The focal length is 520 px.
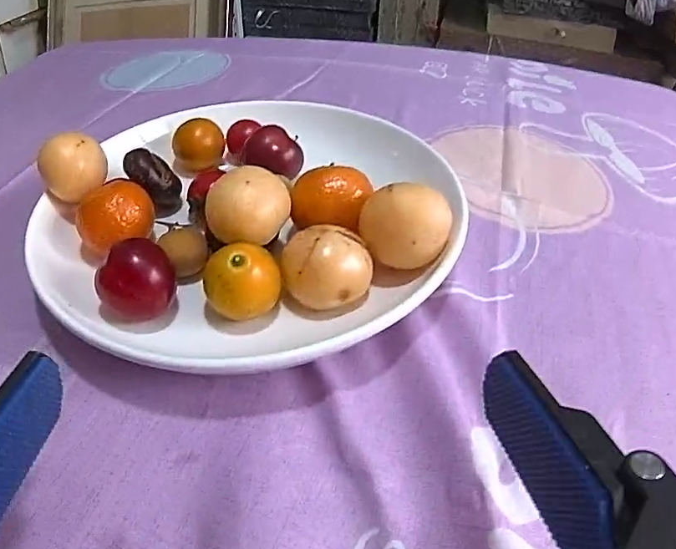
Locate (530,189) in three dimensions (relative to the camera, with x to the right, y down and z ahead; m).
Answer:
(0.146, -0.060, 0.366)

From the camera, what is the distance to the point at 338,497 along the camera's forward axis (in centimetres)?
19.4

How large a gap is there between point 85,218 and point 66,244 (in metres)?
0.035

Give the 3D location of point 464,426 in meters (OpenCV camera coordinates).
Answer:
(0.055, 0.066, 0.210)

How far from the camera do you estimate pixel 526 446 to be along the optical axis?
0.098 m

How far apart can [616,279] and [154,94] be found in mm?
472

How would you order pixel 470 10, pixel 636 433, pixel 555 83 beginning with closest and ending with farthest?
1. pixel 636 433
2. pixel 555 83
3. pixel 470 10

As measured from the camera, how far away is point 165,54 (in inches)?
24.17

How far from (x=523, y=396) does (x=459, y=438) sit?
117 millimetres

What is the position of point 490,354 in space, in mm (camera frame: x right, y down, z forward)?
(75, 40, 241)

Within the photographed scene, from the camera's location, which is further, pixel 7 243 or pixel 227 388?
pixel 7 243

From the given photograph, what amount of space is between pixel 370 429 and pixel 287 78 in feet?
1.371

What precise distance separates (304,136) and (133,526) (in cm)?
29.5

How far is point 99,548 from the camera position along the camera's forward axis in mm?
168

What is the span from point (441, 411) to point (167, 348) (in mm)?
130

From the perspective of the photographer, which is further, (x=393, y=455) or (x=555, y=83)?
(x=555, y=83)

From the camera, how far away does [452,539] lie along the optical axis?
0.179 m

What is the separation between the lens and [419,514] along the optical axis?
0.616ft

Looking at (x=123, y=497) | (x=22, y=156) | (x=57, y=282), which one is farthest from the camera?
(x=22, y=156)

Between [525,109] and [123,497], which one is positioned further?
[525,109]

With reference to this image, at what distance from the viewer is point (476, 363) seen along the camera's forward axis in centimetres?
23.7

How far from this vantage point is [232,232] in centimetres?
25.6

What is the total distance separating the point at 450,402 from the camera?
0.724 ft
